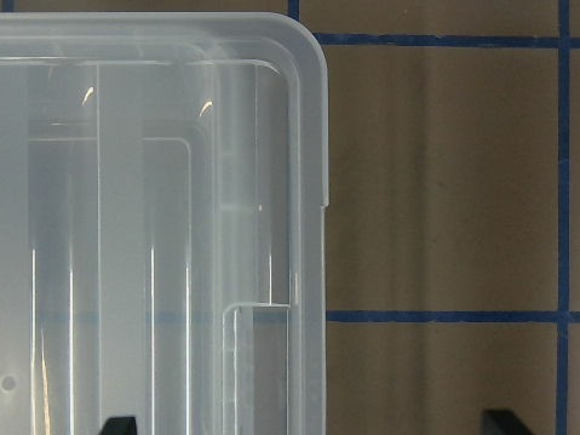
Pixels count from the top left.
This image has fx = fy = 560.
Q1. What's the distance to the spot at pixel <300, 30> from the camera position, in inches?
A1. Depth: 11.8 in.

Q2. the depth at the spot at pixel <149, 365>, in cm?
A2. 47.3 cm, roughly.

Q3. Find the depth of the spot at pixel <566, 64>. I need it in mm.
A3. Looks like 504 mm.

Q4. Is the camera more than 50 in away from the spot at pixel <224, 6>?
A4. no

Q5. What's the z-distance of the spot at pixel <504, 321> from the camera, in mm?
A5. About 500 mm from the camera.

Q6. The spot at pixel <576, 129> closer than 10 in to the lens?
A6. no

